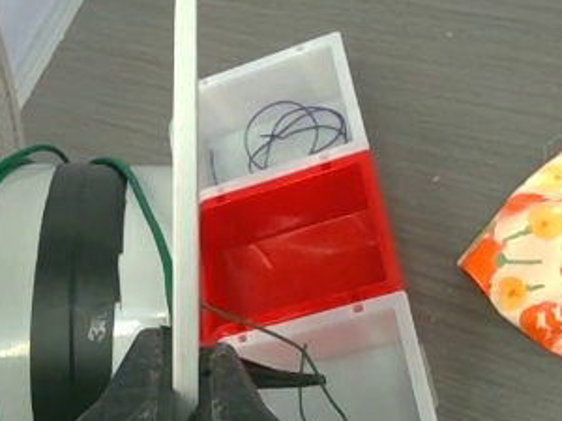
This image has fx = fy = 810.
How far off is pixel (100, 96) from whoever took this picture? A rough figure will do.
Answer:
It's 867 mm away.
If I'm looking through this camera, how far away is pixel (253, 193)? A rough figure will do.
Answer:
The camera is 657 mm from pixel (253, 193).
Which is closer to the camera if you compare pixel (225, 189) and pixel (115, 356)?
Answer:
pixel (115, 356)
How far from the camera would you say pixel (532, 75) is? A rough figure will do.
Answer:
717 mm or so.
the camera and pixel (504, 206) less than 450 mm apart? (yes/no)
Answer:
no
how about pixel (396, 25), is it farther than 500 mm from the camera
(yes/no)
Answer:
yes
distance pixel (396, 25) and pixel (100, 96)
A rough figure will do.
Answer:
Approximately 316 mm.
